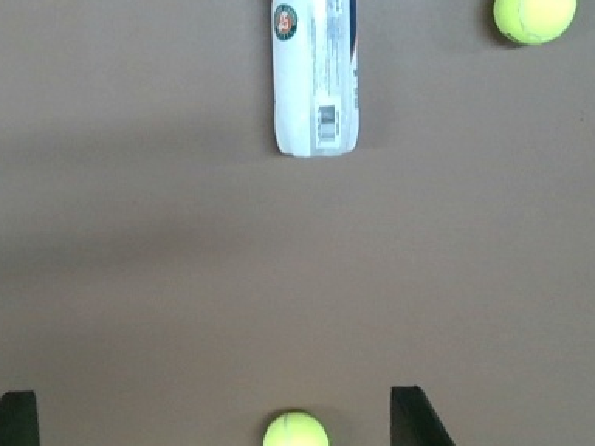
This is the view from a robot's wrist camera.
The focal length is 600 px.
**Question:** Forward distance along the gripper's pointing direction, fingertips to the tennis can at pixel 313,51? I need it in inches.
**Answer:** 13.7 inches.

